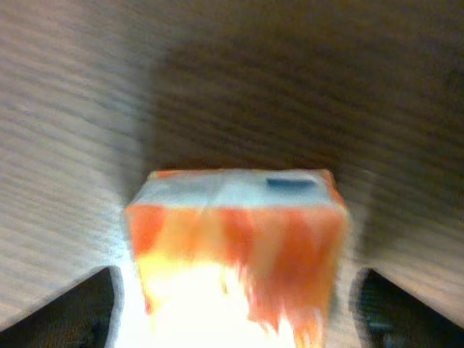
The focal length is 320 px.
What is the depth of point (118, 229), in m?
0.105
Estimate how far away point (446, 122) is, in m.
0.084
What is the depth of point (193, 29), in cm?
7.9
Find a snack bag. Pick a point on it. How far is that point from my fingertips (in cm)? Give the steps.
Where the fingertips would meet: at (231, 285), depth ≈ 9.5 cm
Snack bag: at (238, 231), depth ≈ 7.2 cm
Ahead = object depth - fingertip depth = 7.2 - 9.5 = -2.3 cm
Right of the fingertips ≈ 0.2 cm
Down from the fingertips ≈ -2.1 cm
Distance = sqrt(ahead^2 + right^2 + down^2) = sqrt((-2.3)^2 + 0.2^2 + (-2.1)^2) = 3.1 cm
